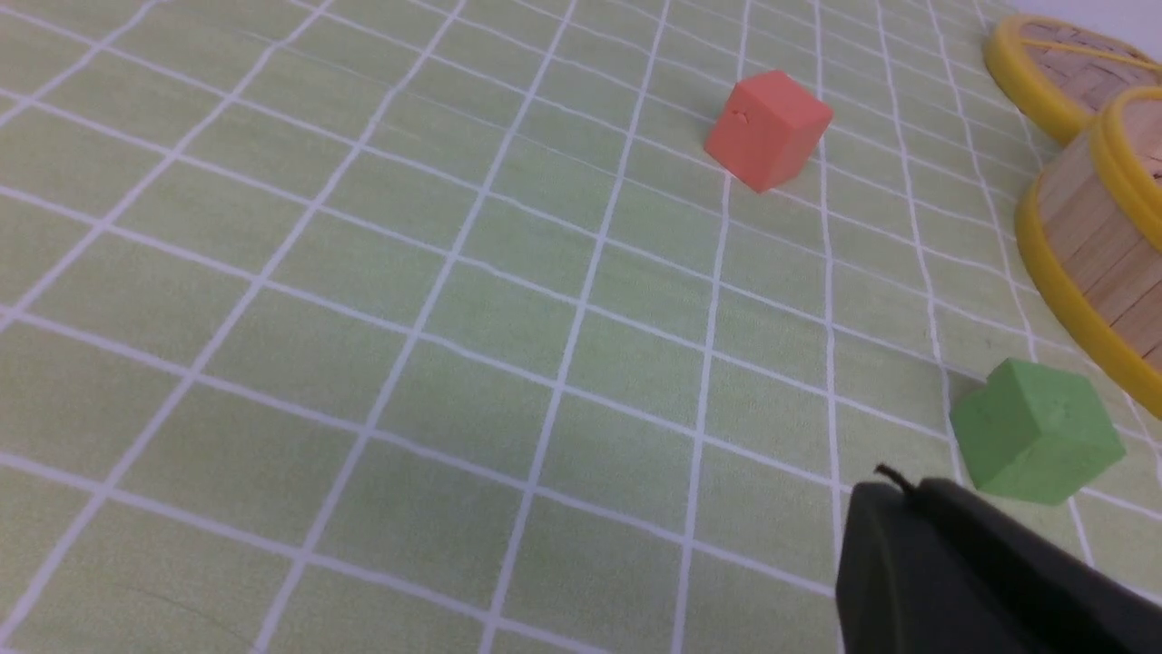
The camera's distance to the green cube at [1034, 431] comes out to 10.7 inches.
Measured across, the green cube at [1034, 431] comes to 2.1 inches.
